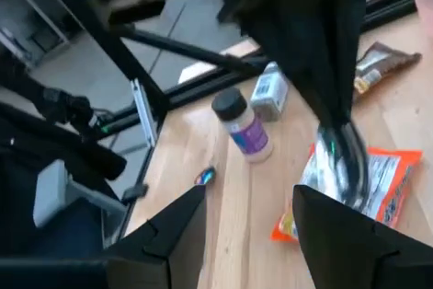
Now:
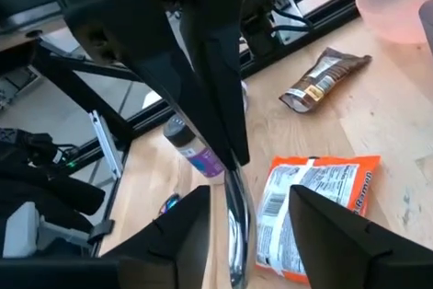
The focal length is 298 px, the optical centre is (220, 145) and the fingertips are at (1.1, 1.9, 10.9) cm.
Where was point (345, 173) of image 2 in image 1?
[386, 164]
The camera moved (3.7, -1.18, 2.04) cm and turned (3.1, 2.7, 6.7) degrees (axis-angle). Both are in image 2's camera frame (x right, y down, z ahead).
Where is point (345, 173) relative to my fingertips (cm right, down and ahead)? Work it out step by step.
Match in image 1: (386, 164)
Lens distortion: small
Without the rotation = (386, 164) rotated by (-3.1, -2.7, -6.7) degrees = (371, 161)
Disparity in x = 371 - 345 = 26 px
Pixels from centre = 371 - 220 = 151 px
Depth = (focal length * move right - pixels from centre * move ahead) / disparity = (298 * 3.7 - 151 * 2.04) / 26 = (1102.6 - 308.04) / 26 = 794.56 / 26 = 30.6 cm
Right of the camera = (x - centre x) * depth / focal length = (345 - 220) * 30.6 / 298 = 12.8 cm
Down from the camera = (y - centre y) * depth / focal length = (173 - 145) * 30.6 / 298 = 2.9 cm
Offset = (right, down, depth) - fingertips = (12.8, 2.9, 30.6) - (1.1, 1.9, 10.9) = (11.7, 1.0, 19.7) cm
Between the fingers? no
